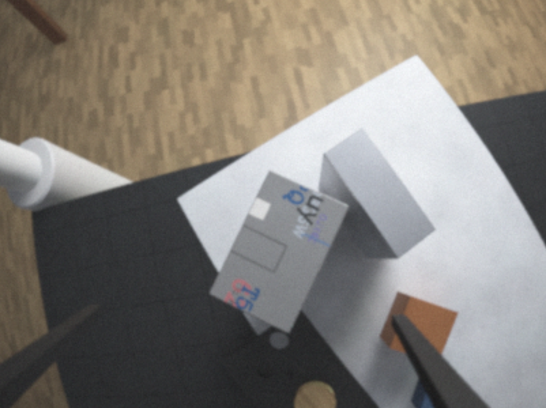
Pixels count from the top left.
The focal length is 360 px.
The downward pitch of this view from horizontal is 80°.
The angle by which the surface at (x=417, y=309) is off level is 0°.
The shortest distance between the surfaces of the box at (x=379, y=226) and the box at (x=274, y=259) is 0.010 metres.
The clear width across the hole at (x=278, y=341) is 0.019 metres.
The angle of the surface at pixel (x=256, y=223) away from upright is 90°.
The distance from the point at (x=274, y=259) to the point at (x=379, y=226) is 0.072 metres.
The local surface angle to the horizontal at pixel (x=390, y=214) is 0°.
